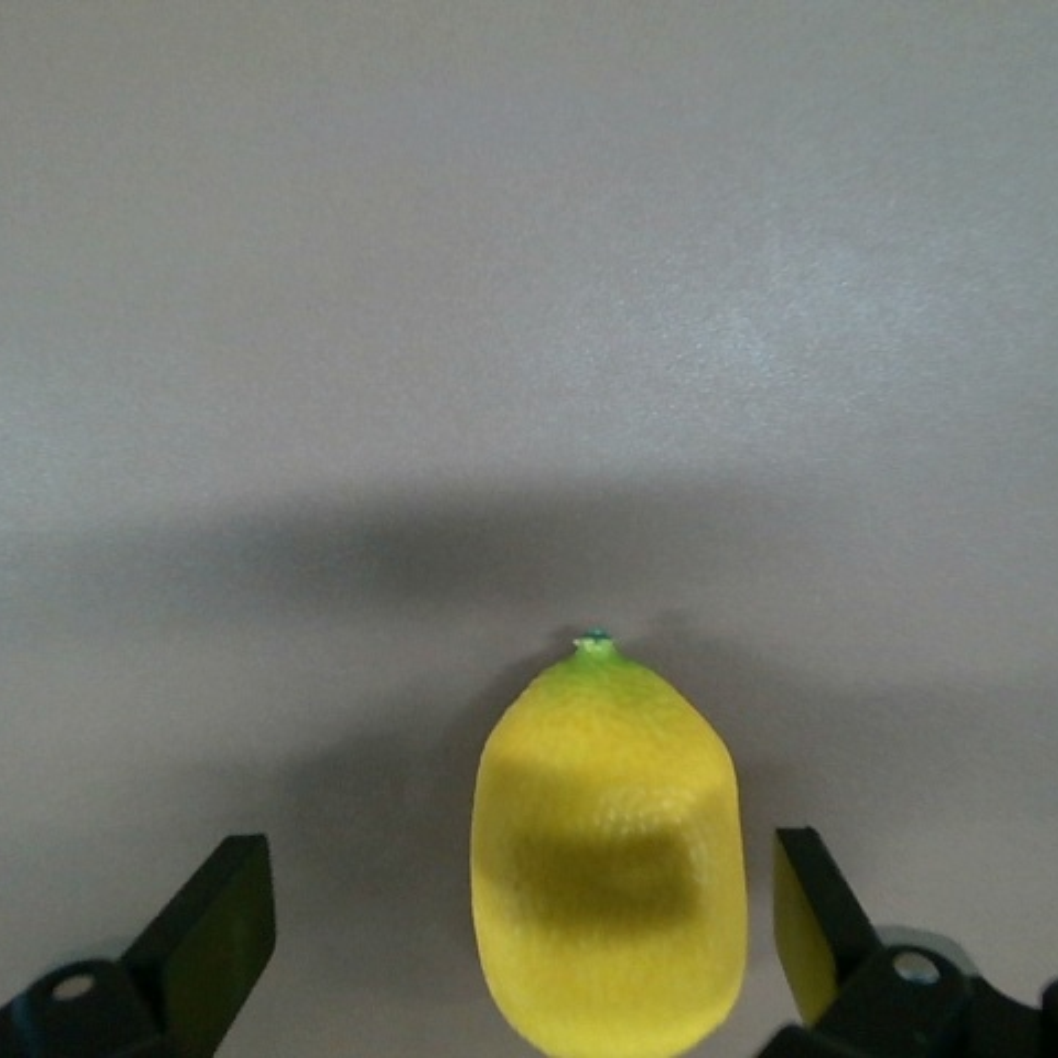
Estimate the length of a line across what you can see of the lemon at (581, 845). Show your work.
True size ~ 5.5 cm
Edge pixels: (472, 845), (741, 845)
Size in pixels = 741 - 472 = 269 px
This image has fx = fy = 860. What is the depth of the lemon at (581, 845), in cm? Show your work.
Distance from the camera = focal length * true size / size in pixels = 860 * 5.5 / 269 = 17.6 cm
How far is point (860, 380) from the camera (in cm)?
20.2
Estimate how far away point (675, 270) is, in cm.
20.1
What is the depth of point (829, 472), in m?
0.20
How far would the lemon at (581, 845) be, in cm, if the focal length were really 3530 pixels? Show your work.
Distance from the camera = focal length * true size / size in pixels = 3530 * 5.5 / 269 = 72.2 cm
